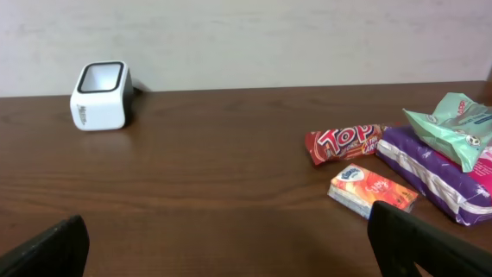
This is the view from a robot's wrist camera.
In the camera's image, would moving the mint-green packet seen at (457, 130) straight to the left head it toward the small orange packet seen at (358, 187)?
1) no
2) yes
2)
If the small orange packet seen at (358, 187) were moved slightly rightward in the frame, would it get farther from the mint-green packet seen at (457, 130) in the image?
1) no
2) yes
1)
